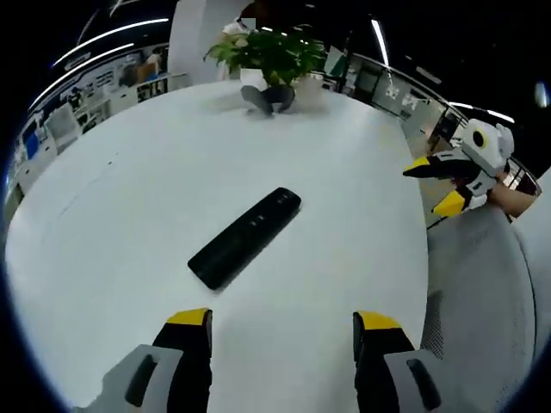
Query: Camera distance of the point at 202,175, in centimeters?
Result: Its depth is about 24.4 cm.
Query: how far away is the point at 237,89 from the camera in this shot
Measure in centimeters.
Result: Maybe 65.5 cm.
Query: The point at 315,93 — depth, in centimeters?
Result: Roughly 49.0 cm.
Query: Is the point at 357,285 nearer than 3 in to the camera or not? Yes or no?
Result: no
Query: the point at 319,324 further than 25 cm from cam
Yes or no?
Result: no
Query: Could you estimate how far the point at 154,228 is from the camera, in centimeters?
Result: Approximately 17.6 cm.
